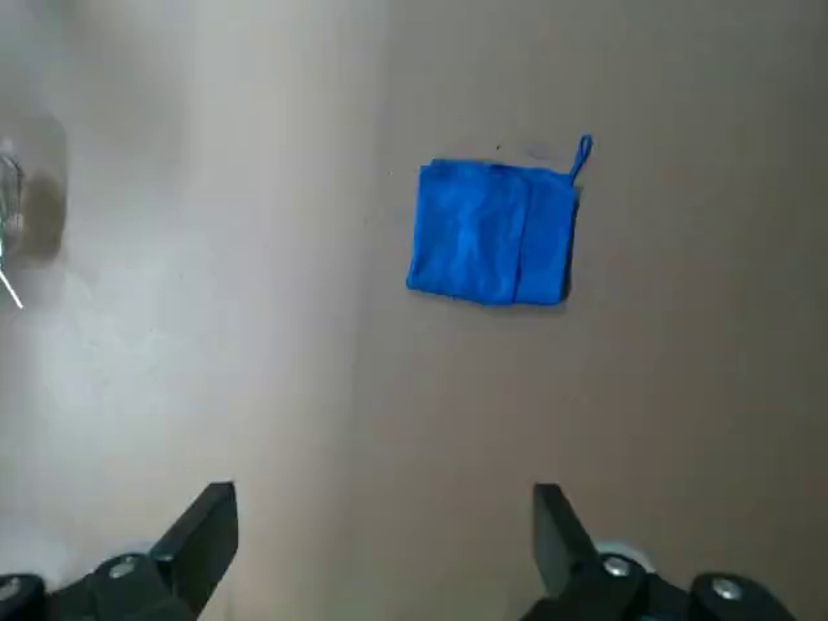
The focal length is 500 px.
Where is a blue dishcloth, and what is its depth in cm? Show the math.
Position in the image: (496, 223)
Opposite edges: (418, 204), (574, 224)
Apparent span = sqrt((574 - 418)**2 + (224 - 204)**2) = 157 px
True span ~ 17.2 cm
Depth = focal length * true span / apparent span = 500 * 17.2 / 157 = 54.8 cm
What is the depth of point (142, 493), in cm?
61.8
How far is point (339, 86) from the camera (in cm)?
53.7
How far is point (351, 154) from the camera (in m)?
0.548
